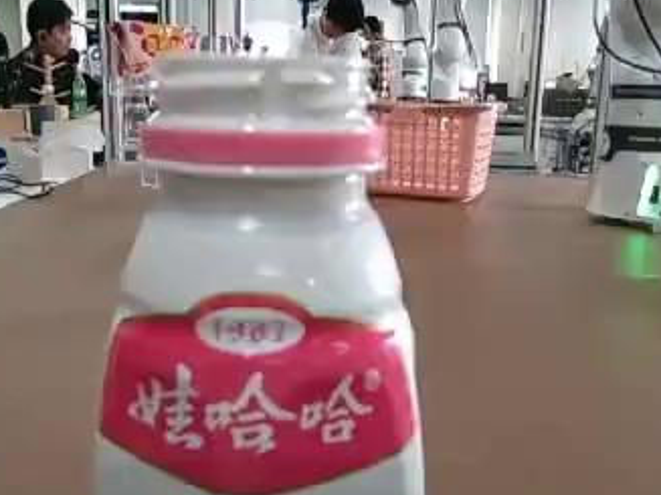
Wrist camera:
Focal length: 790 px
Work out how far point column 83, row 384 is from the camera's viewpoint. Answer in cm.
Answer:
50.9cm.
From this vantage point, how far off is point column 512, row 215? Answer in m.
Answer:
1.277m.
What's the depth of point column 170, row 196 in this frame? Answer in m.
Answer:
0.121m.
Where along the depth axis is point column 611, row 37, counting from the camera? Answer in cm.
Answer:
120.1cm.
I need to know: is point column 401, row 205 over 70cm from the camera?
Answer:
Yes.
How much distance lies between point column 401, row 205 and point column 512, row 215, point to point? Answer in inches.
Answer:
7.5in.
